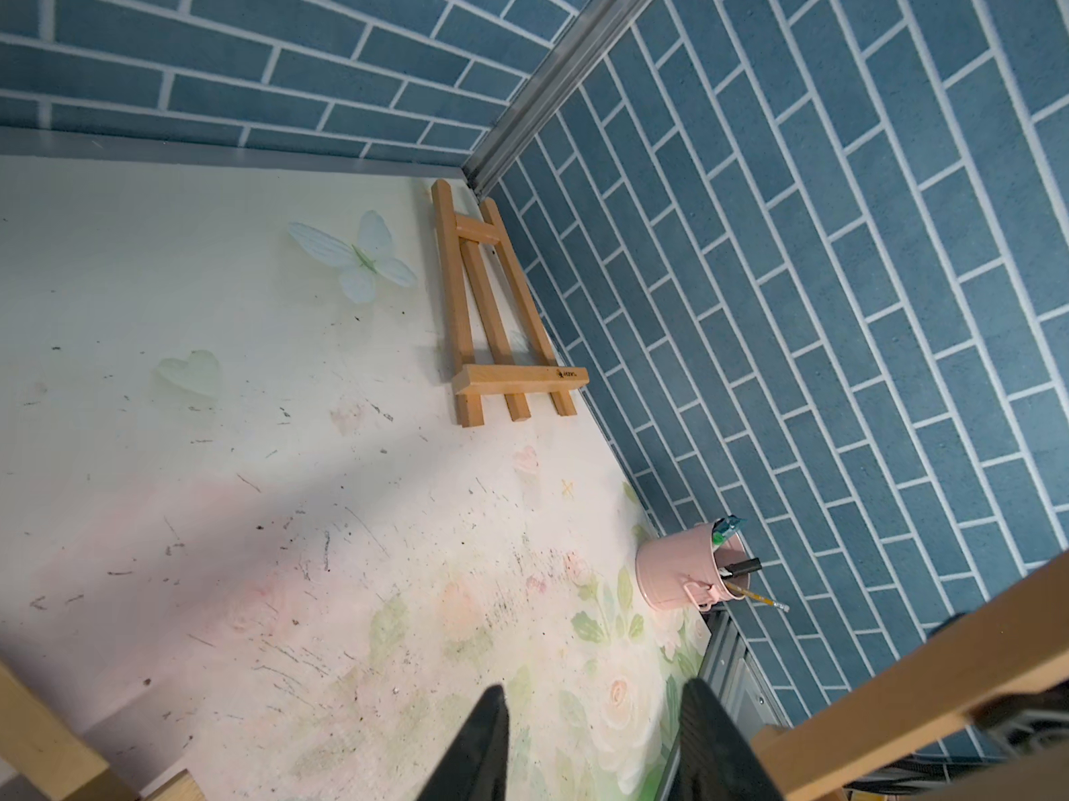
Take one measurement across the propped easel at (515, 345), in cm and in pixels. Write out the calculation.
Actual size ~ 25.0 cm
Endpoints: (501, 219), (524, 419)
Size in pixels = sqrt((524 - 501)**2 + (419 - 219)**2) = 201 px
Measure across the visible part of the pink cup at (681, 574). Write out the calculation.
Actual size ~ 15.7 cm
Endpoints: (640, 589), (746, 553)
Size in pixels = sqrt((746 - 640)**2 + (589 - 553)**2) = 112 px
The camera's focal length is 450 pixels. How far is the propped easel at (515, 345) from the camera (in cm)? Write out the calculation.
Distance from the camera = focal length * actual size / size in pixels = 450 * 25.0 / 201 = 56.0 cm
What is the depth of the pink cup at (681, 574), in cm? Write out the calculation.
Distance from the camera = focal length * actual size / size in pixels = 450 * 15.7 / 112 = 63.1 cm
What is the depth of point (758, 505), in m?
0.673
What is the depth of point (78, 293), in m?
0.284
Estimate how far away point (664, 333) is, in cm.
64.5
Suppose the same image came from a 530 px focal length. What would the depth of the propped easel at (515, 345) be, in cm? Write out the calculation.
Distance from the camera = focal length * actual size / size in pixels = 530 * 25.0 / 201 = 65.9 cm
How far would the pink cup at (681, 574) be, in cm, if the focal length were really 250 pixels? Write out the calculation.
Distance from the camera = focal length * actual size / size in pixels = 250 * 15.7 / 112 = 35.0 cm
